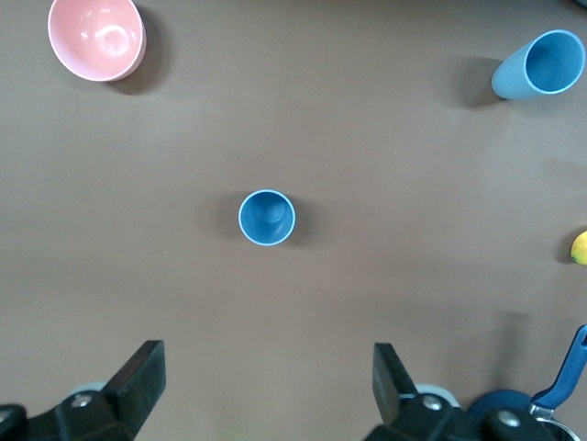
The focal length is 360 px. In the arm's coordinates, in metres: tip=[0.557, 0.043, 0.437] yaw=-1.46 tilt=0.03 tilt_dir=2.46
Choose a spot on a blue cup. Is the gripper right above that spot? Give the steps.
Blue cup: at (266, 213)
Going straight down, the gripper lands at: (290, 231)
Offset right in the picture: about -0.043 m
Offset up in the picture: about 0.014 m
Picture right, in the arm's axes = (cos(yaw), sin(yaw)) = (cos(-1.46), sin(-1.46)) = (0.111, -0.994)
Picture up, in the arm's axes = (-sin(yaw), cos(yaw)) = (0.994, 0.111)
Move = offset right * picture right + offset up * picture up = -0.043 * (0.111, -0.994) + 0.014 * (0.994, 0.111) = (0.009, 0.044) m
Goal = tip + move = (0.557, 0.043) + (0.009, 0.044) = (0.566, 0.087) m
Length of the move = sqrt(0.009^2 + 0.044^2) = 0.045 m
Lined up (within 0.02 m)? 0.045 >= 0.02, so no
